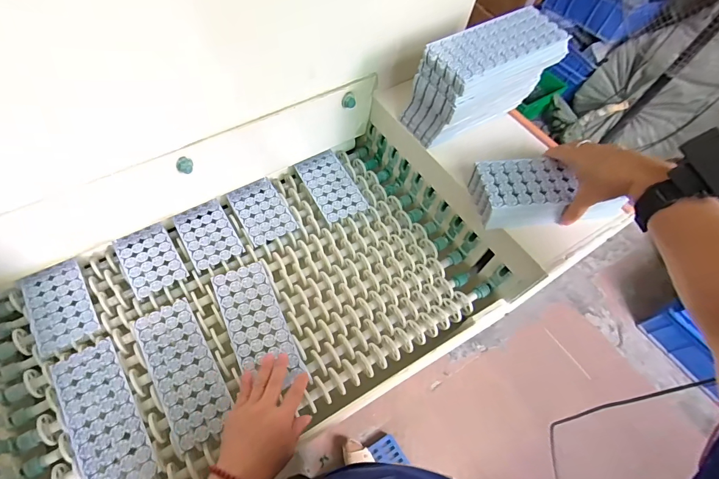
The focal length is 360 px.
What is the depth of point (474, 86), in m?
0.523
